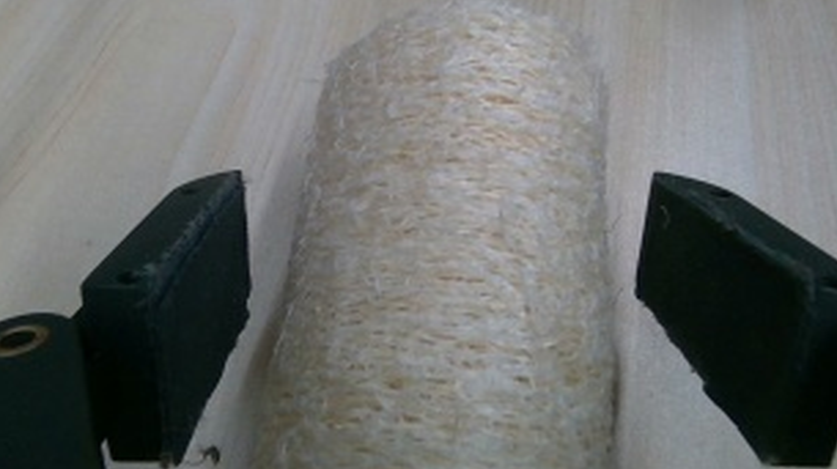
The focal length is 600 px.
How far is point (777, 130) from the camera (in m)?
0.134
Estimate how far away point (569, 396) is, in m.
0.068
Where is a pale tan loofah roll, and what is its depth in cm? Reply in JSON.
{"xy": [443, 377], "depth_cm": 6.4}
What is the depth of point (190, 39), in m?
0.146
